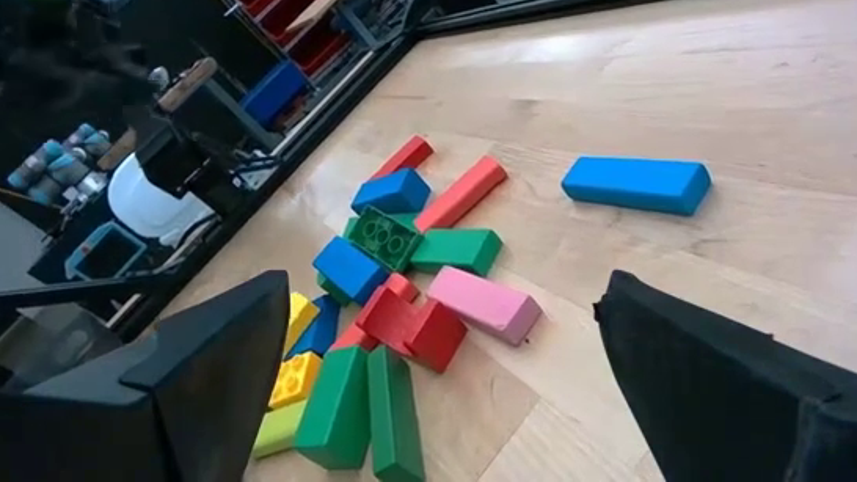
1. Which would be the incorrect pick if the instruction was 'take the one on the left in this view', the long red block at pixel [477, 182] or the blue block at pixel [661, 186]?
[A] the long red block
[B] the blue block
B
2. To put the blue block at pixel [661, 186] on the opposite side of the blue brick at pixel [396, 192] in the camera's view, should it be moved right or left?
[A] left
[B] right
A
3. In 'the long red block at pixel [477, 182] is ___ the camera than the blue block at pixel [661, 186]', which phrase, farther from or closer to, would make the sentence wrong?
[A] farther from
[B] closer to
B
